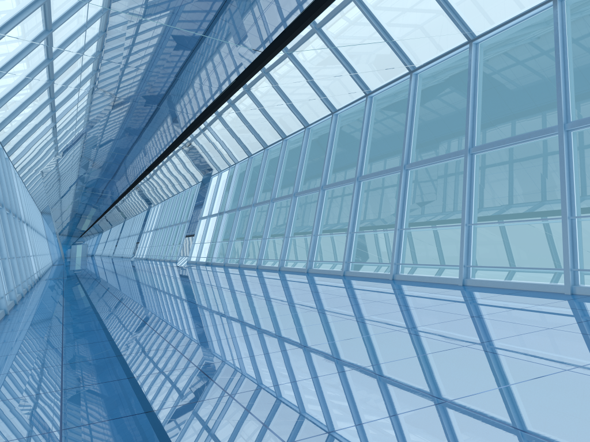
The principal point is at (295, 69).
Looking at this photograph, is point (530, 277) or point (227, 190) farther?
point (530, 277)

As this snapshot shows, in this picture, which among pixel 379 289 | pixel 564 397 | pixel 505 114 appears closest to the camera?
pixel 564 397

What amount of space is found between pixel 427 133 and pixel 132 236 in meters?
33.6

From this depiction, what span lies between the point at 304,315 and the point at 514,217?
4783 cm

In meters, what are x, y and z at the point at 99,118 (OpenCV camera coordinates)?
(-4.64, 1.17, 11.61)

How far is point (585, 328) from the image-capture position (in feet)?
14.3

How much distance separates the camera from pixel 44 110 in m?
11.5

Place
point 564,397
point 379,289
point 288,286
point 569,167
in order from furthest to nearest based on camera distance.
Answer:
point 288,286 → point 379,289 → point 569,167 → point 564,397

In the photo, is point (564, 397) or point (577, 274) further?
point (577, 274)

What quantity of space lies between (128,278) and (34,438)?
1526cm

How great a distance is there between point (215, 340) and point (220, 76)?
4.24m

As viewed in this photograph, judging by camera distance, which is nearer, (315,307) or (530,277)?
(315,307)

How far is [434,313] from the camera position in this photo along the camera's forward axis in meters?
5.63

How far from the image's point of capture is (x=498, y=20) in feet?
28.8

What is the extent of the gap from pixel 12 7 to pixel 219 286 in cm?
746

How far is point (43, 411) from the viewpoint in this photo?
317cm

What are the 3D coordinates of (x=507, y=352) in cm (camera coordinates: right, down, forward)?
(164, 219, 376)

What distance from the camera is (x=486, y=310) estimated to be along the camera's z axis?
18.4 ft

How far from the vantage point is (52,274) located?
1962 cm

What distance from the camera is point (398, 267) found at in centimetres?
983

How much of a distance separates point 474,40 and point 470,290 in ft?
15.7

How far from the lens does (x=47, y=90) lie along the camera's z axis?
10.0 m

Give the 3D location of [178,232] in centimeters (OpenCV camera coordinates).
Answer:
(-739, 1042, 3104)
